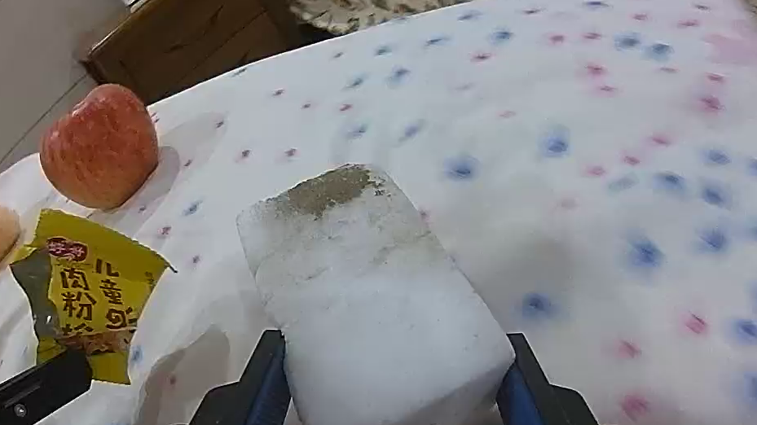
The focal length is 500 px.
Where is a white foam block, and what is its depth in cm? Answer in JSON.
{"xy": [394, 347], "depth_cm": 10.2}
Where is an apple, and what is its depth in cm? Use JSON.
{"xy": [100, 149], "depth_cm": 28.6}
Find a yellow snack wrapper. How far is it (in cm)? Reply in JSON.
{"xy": [86, 278], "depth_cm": 15.8}
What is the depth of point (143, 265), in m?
0.175
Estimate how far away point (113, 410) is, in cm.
18.9
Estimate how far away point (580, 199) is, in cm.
16.4
